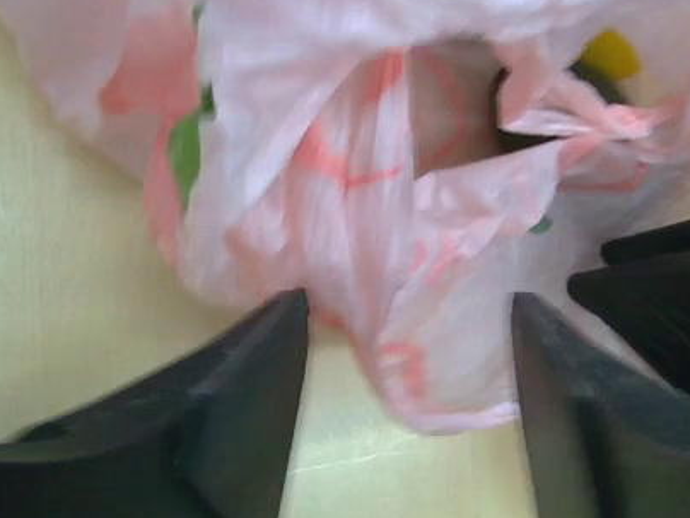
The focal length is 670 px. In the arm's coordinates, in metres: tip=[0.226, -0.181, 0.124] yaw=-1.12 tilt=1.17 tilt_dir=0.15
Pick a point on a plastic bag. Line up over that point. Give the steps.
Plastic bag: pixel (272, 9)
Going straight down, the gripper lands at: (351, 313)
Gap right in the image ≈ -0.035 m
Gap up in the image ≈ 0.060 m
Image right, in the arm's axes = (cos(yaw), sin(yaw)) = (cos(-1.12), sin(-1.12)) = (0.436, -0.900)
Image up, in the arm's axes = (-sin(yaw), cos(yaw)) = (0.900, 0.436)
Move = gap right · image right + gap up · image up = -0.035 · (0.436, -0.900) + 0.060 · (0.900, 0.436) = (0.039, 0.058) m
Target = tip + move = (0.226, -0.181) + (0.039, 0.058) = (0.265, -0.123) m
Length of the move = √(0.039² + 0.058²) = 0.070 m
Lined up before moving (within 0.02 m)? 0.070 ≥ 0.02, so no
